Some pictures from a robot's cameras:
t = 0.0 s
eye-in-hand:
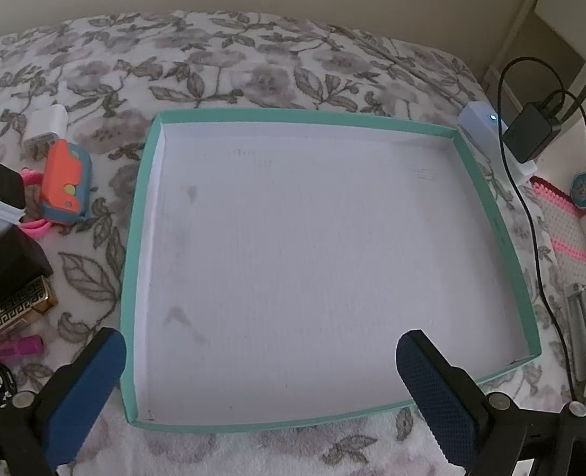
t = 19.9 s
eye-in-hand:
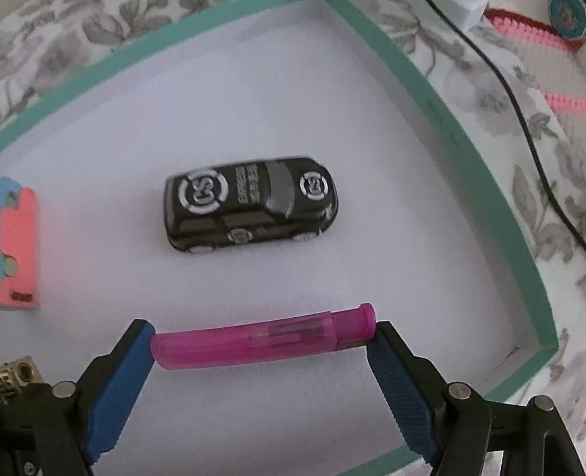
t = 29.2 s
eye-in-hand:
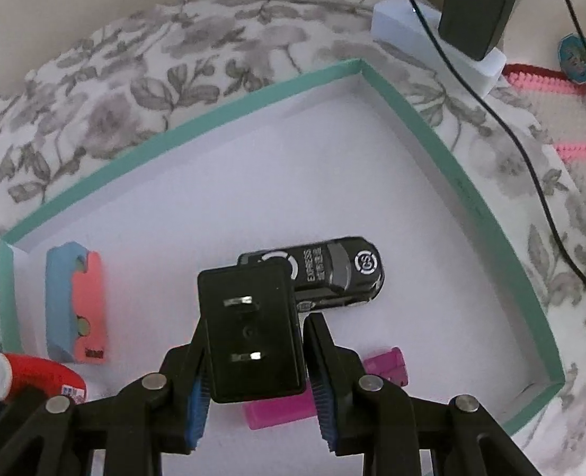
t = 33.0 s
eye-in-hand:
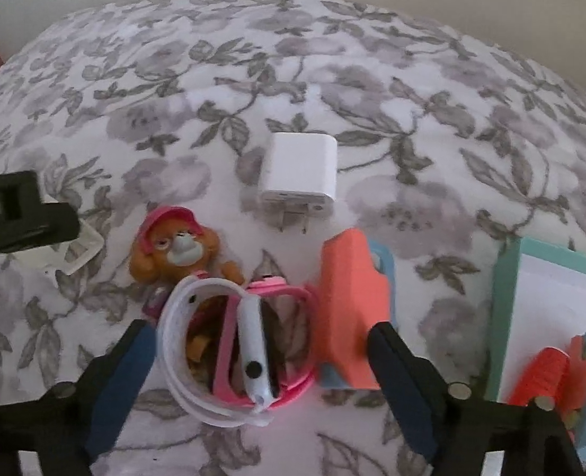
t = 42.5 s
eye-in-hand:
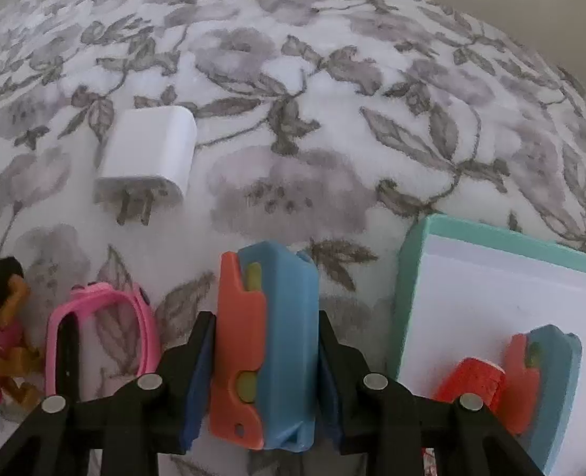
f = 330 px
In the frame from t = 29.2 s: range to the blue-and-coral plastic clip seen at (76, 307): 0.142m
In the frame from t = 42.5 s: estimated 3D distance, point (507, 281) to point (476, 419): 0.094m
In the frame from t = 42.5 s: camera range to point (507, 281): 0.133m
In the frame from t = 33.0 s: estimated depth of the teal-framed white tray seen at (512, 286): 0.128m
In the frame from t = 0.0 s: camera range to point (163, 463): 0.148m
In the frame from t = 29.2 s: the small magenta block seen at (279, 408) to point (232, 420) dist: 0.028m
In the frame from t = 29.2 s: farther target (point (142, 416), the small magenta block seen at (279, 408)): the small magenta block seen at (279, 408)
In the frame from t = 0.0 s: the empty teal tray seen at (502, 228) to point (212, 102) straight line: 0.292m
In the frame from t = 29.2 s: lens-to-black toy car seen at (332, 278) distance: 0.144m
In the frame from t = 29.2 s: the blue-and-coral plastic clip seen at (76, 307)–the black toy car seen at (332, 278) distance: 0.133m
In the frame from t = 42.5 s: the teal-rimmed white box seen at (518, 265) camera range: 0.129m
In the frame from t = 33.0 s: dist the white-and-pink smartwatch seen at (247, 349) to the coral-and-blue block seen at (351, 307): 0.045m
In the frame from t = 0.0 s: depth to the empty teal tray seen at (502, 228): 0.246m
